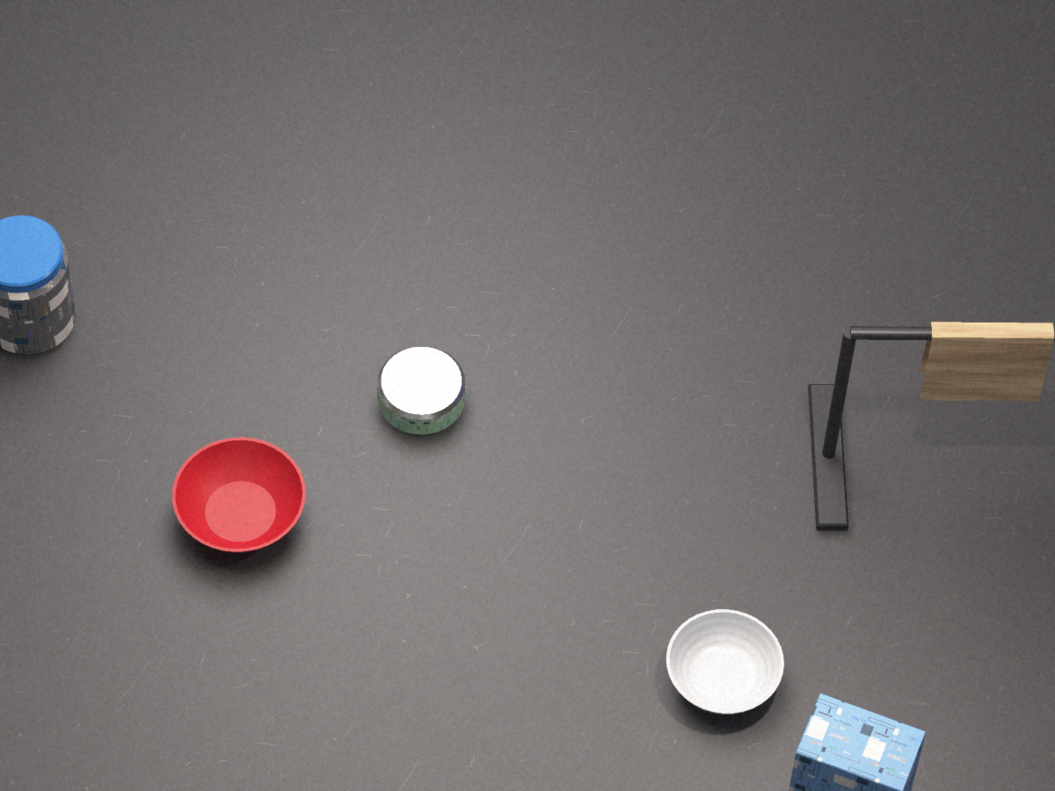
Operator: How far from the camera would you say the can located at (421, 390) is? (Unit: feet) Say it as you would aloud.
Robot: Eleven feet
Operator: does the bowl located at (238, 494) sit further than 18 feet away from the lens
Robot: No
Operator: What's the straight distance from the point at (990, 394) over to the can located at (421, 390)? (Unit: feet) Say it as you would aloud.
Robot: Two feet
Operator: depth of the point at (737, 669)
(Unit: feet) Say it as you would aloud.
Robot: Eleven feet
